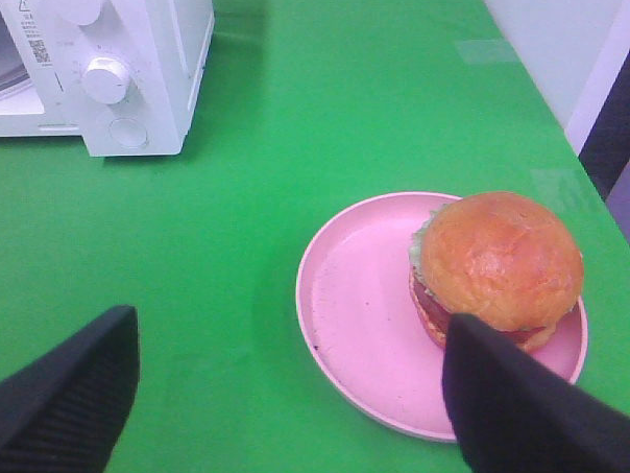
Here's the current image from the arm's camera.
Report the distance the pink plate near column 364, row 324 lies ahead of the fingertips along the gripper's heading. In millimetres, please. Around 232 millimetres forward.
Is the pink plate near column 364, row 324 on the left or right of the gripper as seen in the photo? Pretty sure it's right.
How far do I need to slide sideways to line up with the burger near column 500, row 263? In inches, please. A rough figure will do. 5 inches to the right.
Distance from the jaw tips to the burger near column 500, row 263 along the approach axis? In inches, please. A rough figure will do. 7 inches forward.
